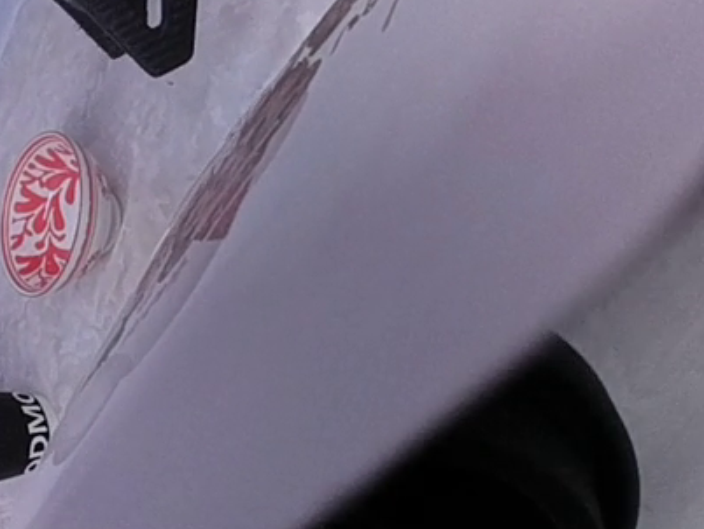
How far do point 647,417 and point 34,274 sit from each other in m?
0.40

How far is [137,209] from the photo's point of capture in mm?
420

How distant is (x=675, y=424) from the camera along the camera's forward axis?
0.24 m

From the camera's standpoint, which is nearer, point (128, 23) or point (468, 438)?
point (468, 438)

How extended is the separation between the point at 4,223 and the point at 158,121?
0.14 meters

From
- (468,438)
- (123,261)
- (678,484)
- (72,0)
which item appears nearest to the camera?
(468,438)

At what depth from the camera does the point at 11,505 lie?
0.49 metres

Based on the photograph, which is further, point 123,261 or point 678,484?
point 123,261

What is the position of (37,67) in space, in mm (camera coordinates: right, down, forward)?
(-300, -188, 518)

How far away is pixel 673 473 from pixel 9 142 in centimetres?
59.5

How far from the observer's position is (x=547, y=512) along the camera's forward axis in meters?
0.07

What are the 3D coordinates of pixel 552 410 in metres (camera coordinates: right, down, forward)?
(0.029, 0.021, 0.085)

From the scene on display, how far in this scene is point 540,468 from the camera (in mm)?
73

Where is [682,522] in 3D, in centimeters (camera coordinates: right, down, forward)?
(14.7, 11.5, 23.2)

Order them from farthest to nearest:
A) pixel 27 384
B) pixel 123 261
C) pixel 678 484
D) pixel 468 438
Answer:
pixel 27 384
pixel 123 261
pixel 678 484
pixel 468 438

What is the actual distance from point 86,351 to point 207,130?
0.634 ft

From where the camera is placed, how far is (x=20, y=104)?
0.53 metres

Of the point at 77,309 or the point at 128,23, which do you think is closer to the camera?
the point at 128,23

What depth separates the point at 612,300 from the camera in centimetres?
26.0

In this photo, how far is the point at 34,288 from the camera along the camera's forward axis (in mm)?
395

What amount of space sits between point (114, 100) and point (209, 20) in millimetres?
105

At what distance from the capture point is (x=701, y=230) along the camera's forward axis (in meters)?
0.24
